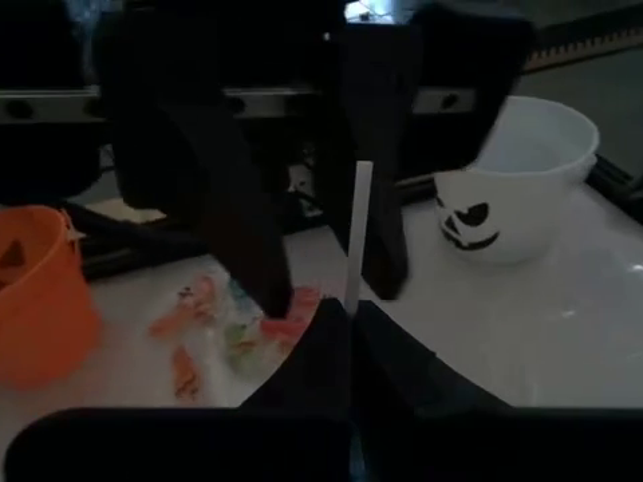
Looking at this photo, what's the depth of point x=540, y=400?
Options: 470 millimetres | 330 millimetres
330 millimetres
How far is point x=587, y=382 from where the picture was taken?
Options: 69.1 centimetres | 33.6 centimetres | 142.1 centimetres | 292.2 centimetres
33.6 centimetres
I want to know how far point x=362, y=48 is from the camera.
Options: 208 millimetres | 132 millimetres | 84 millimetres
132 millimetres
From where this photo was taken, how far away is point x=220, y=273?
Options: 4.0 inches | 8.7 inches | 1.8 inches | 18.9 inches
18.9 inches
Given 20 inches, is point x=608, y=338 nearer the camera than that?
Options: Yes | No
Yes
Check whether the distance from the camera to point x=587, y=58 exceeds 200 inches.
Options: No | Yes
No
